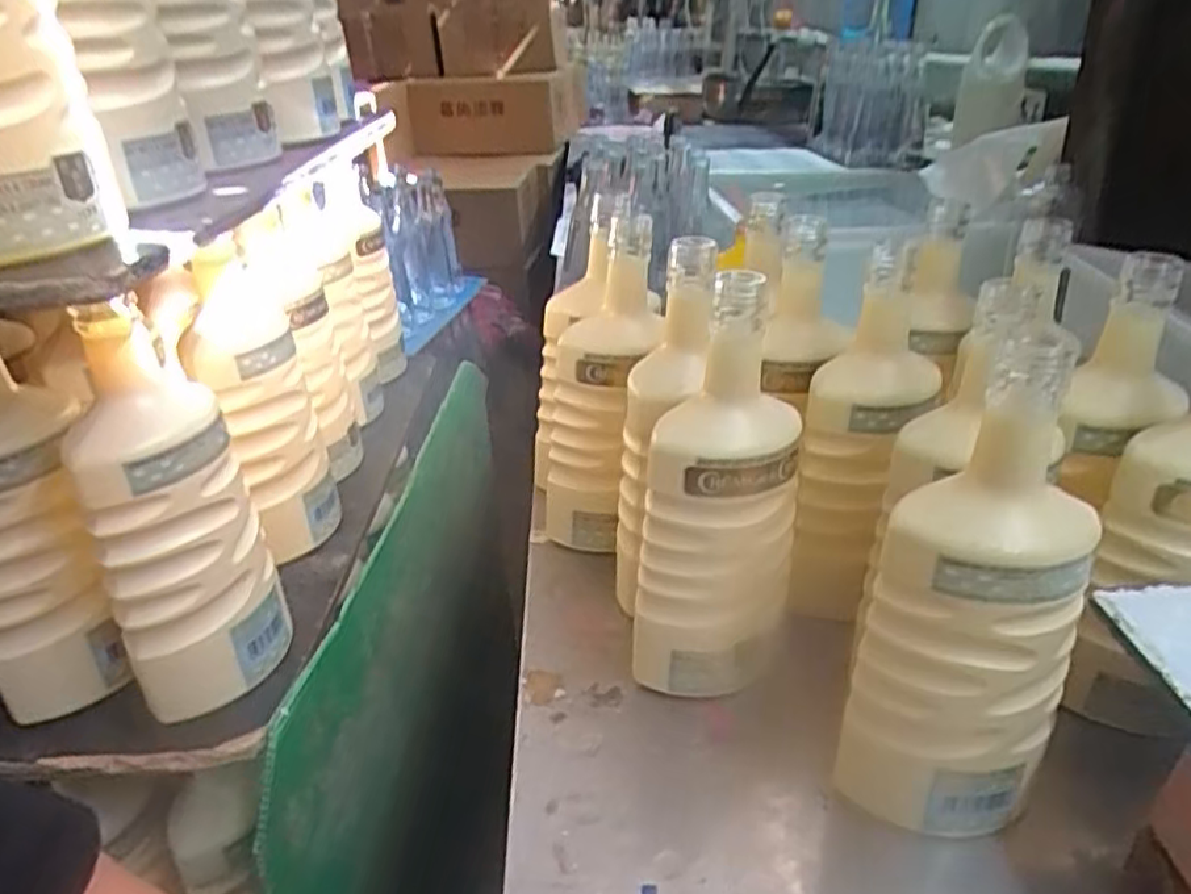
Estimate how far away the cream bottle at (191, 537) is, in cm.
46.5
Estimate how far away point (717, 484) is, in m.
0.47
